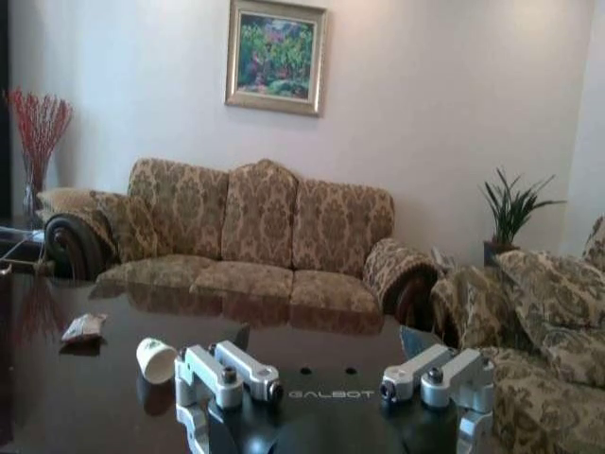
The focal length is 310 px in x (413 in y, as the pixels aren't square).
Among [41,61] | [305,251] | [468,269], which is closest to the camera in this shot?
[468,269]

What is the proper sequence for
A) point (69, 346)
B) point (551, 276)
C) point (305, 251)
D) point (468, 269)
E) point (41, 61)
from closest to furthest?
point (69, 346) → point (551, 276) → point (468, 269) → point (305, 251) → point (41, 61)

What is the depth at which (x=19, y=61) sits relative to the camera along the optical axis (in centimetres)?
256.5

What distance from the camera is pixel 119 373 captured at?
76.4 cm

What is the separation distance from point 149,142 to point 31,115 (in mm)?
859

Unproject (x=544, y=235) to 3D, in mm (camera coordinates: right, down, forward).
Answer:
(2121, 38, 2709)

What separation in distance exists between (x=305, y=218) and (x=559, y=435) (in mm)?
1703

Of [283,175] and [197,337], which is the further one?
[283,175]

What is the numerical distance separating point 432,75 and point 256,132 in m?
1.541

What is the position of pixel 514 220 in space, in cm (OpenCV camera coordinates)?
(160.5, -5.4, 233.9)

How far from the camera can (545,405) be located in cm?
97.8

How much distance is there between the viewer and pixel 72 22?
8.352 feet

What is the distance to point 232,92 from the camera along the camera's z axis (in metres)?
2.580

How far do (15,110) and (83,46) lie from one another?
2.054 feet

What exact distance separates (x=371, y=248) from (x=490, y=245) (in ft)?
3.221

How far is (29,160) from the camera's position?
2.412 meters

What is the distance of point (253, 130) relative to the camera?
2.620m

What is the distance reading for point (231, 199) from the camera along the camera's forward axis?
7.762 feet

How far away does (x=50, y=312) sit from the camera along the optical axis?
3.348 ft

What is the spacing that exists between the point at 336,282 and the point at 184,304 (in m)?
1.030

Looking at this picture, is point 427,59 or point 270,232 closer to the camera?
point 270,232

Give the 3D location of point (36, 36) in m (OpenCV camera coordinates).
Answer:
(-2.242, -1.209, 2.553)

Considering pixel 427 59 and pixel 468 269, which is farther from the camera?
pixel 427 59
